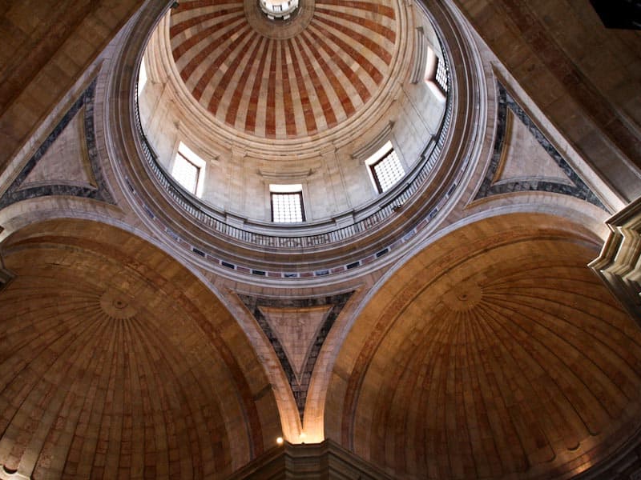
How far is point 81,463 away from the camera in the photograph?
1367 cm

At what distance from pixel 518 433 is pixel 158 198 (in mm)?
10310

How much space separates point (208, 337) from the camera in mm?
13987

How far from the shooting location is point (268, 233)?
659 inches

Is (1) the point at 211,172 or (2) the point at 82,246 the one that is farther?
(1) the point at 211,172

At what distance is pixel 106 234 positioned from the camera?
12.4 metres

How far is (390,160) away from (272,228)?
4286 millimetres

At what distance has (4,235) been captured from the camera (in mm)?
9591

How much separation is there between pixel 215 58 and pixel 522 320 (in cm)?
1367

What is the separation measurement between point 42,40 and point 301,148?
37.6 feet

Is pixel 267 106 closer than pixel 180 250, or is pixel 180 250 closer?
pixel 180 250

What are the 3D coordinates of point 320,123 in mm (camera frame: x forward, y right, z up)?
(20438, 13, 4027)

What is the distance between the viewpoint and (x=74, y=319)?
45.5ft

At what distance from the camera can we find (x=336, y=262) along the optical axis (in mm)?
15152

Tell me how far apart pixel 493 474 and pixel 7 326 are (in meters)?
11.7

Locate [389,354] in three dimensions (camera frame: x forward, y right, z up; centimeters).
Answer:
(1436, 166, -277)

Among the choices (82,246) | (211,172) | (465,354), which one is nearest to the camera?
(82,246)

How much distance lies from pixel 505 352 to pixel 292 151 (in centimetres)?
953

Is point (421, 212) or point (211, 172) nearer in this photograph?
point (421, 212)

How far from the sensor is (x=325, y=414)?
12.8 metres

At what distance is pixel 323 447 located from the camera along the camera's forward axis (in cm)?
1199

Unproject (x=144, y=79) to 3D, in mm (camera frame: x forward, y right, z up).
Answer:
(16803, -5007, 4574)

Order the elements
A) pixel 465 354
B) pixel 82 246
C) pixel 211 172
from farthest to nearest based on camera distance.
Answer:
pixel 211 172
pixel 465 354
pixel 82 246
